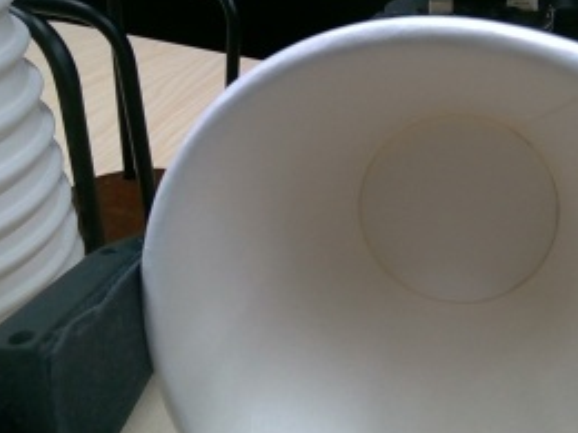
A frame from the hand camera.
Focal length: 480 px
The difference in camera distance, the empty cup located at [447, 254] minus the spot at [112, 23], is -76 mm.
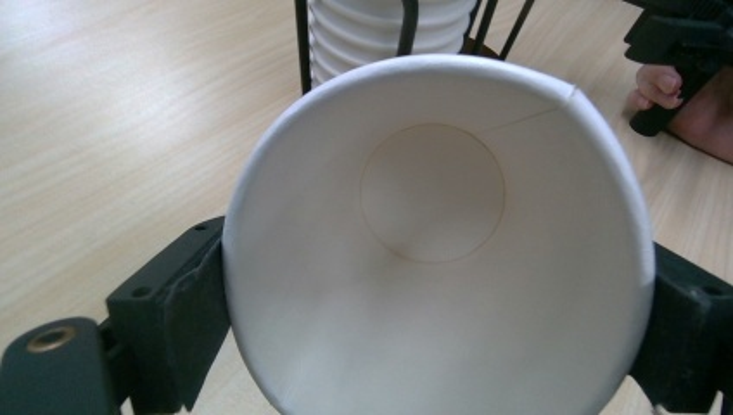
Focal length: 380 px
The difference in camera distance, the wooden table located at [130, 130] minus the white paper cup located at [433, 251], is 136 mm.
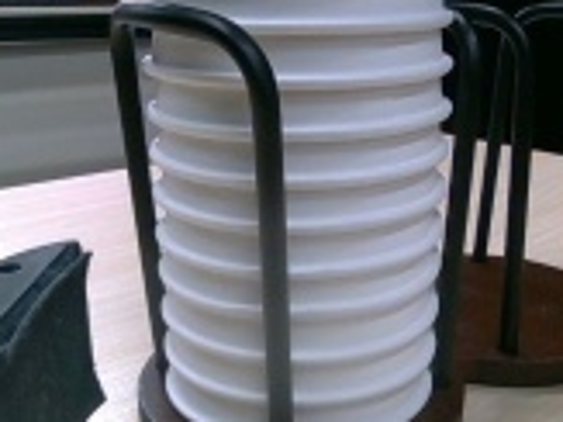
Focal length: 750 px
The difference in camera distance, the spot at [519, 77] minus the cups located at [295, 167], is 54 mm.
